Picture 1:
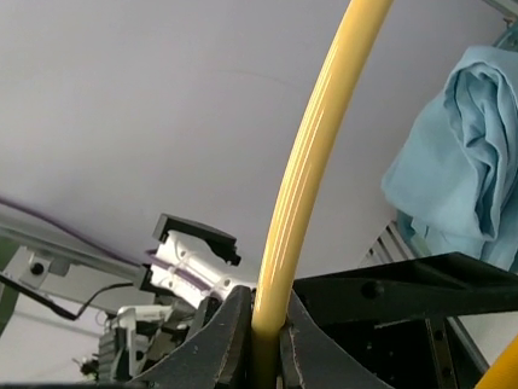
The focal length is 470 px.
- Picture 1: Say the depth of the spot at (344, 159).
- 84.8 centimeters
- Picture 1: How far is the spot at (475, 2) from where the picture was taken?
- 73.6 centimeters
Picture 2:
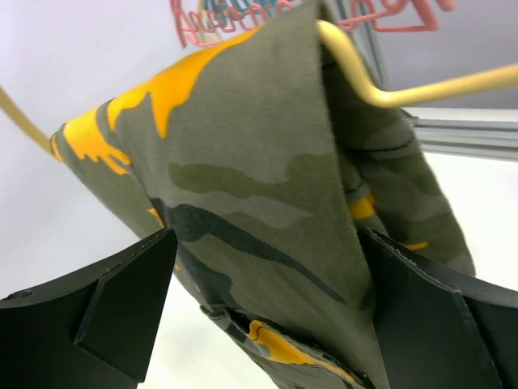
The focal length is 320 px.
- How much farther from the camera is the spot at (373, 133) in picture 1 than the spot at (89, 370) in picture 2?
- 74.8 centimeters
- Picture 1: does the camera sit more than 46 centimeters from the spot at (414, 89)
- yes
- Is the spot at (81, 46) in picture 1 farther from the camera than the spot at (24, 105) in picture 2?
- yes
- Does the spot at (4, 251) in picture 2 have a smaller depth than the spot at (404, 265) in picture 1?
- no
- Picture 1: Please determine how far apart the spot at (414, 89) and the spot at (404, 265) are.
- 62.8 centimeters
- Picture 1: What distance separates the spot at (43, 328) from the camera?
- 323.9 centimeters
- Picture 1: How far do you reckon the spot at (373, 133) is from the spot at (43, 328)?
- 311.5 centimeters
